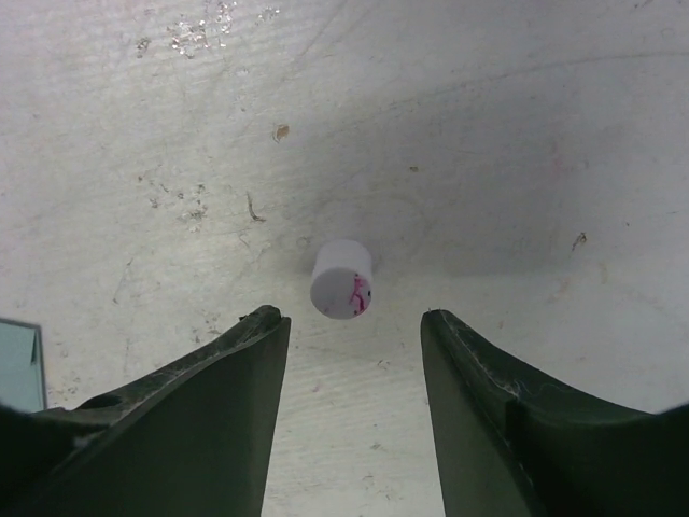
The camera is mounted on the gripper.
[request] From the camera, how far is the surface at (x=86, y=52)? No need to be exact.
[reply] 0.14 m
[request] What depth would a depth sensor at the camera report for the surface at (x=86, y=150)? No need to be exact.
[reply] 0.15 m
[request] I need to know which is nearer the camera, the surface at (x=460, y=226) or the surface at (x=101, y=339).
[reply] the surface at (x=460, y=226)
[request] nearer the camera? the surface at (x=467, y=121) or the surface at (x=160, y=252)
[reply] the surface at (x=467, y=121)
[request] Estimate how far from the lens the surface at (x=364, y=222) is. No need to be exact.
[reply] 0.16 m
